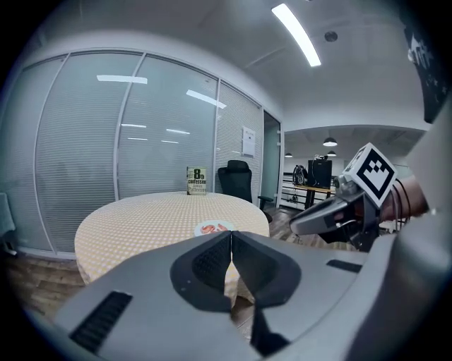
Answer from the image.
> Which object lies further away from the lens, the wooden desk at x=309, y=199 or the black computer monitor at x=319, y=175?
The wooden desk
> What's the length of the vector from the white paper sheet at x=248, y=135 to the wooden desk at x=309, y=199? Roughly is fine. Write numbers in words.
One hundred seventy-seven centimetres
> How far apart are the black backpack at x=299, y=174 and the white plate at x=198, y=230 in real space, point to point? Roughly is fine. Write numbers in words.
Two hundred eleven centimetres
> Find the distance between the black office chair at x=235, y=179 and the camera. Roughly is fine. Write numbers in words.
One hundred forty-two centimetres
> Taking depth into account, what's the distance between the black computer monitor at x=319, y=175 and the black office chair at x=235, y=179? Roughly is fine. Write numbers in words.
One hundred forty-six centimetres
